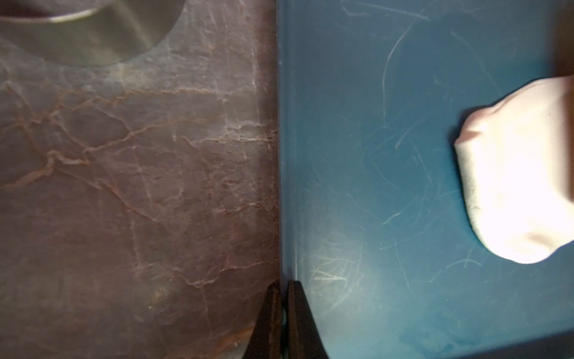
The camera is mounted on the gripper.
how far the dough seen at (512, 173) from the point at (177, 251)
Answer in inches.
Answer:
Approximately 6.8 in.
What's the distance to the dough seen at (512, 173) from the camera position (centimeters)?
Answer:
Approximately 10.7 cm.
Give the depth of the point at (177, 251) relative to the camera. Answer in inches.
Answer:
Approximately 3.5 in.
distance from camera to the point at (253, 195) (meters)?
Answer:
Approximately 0.096 m.
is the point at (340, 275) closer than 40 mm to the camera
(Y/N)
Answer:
N.
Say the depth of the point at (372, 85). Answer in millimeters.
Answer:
Approximately 100 mm.
